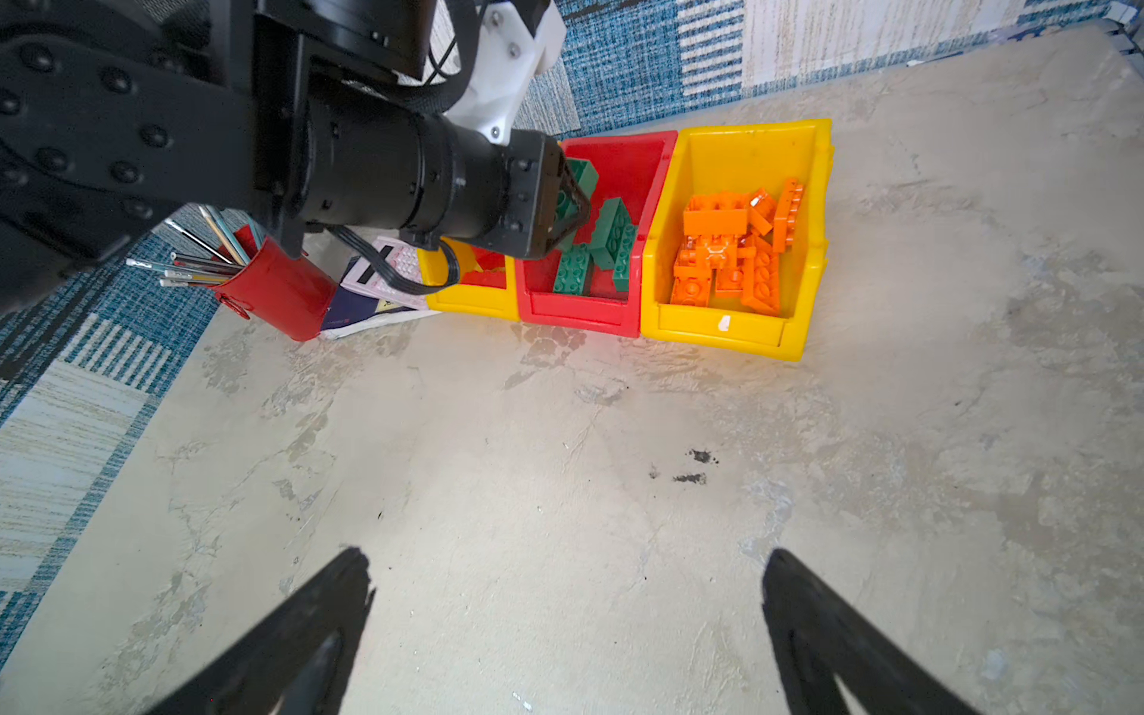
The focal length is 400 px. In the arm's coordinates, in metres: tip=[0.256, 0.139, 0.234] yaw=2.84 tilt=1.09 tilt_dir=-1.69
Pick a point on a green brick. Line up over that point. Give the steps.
Green brick: pixel (574, 269)
Going straight down, the gripper lands at: (670, 617)
Error right in the image ≈ -0.047 m
Error up in the image ≈ 0.271 m
Image right, in the arm's axes = (cos(yaw), sin(yaw)) = (cos(2.84), sin(2.84)) = (-0.955, 0.297)
Image up, in the arm's axes = (-sin(yaw), cos(yaw)) = (-0.297, -0.955)
Move = error right × image right + error up × image up = -0.047 × (-0.955, 0.297) + 0.271 × (-0.297, -0.955) = (-0.036, -0.273) m
Target = tip + move = (0.256, 0.139) + (-0.036, -0.273) = (0.220, -0.134) m
Distance to move = √((-0.036)² + (-0.273)²) = 0.275 m
Lined up before moving (within 0.02 m)? 0.275 ≥ 0.02, so no
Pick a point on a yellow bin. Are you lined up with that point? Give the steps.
Yellow bin: pixel (736, 159)
Going straight down, the gripper lands at: (670, 617)
Error right in the image ≈ 0.116 m
Error up in the image ≈ 0.322 m
Image right, in the arm's axes = (cos(yaw), sin(yaw)) = (cos(2.84), sin(2.84)) = (-0.955, 0.297)
Image up, in the arm's axes = (-sin(yaw), cos(yaw)) = (-0.297, -0.955)
Move = error right × image right + error up × image up = 0.116 × (-0.955, 0.297) + 0.322 × (-0.297, -0.955) = (-0.206, -0.273) m
Target = tip + move = (0.256, 0.139) + (-0.206, -0.273) = (0.050, -0.134) m
Distance to move = √((-0.206)² + (-0.273)²) = 0.342 m
Lined up (within 0.02 m)? 0.342 ≥ 0.02, so no
